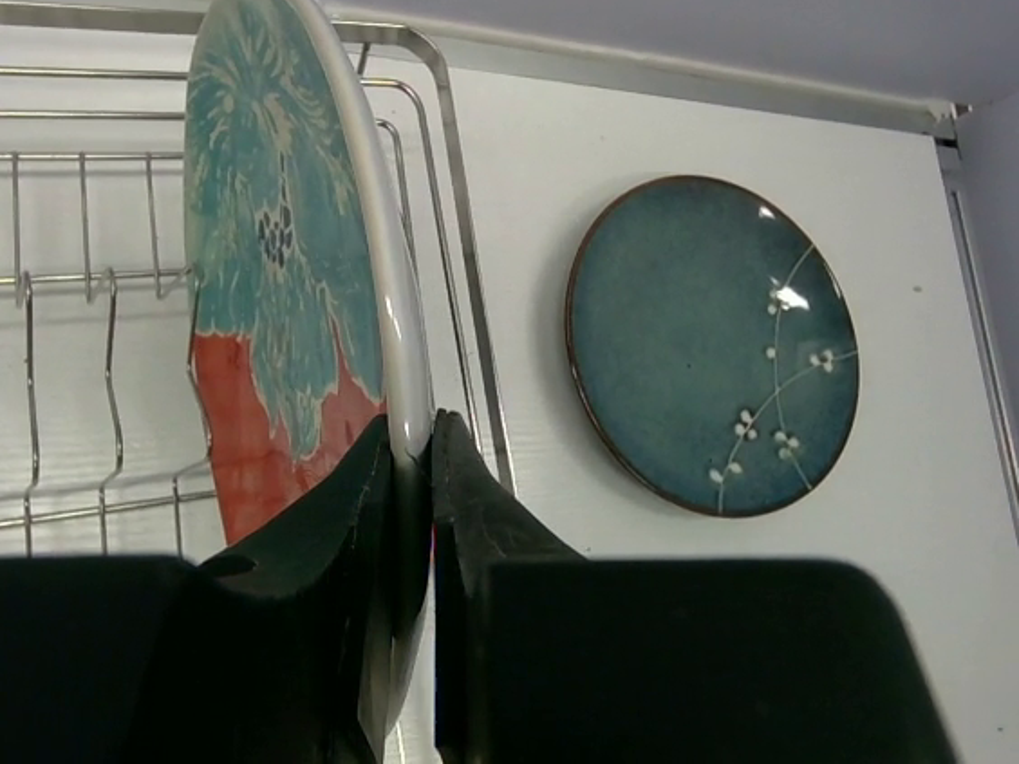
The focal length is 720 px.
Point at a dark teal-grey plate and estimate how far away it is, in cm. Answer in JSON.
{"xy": [712, 331], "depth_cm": 45.0}
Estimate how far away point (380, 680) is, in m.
0.104
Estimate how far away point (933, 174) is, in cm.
55.6
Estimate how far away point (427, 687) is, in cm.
35.8
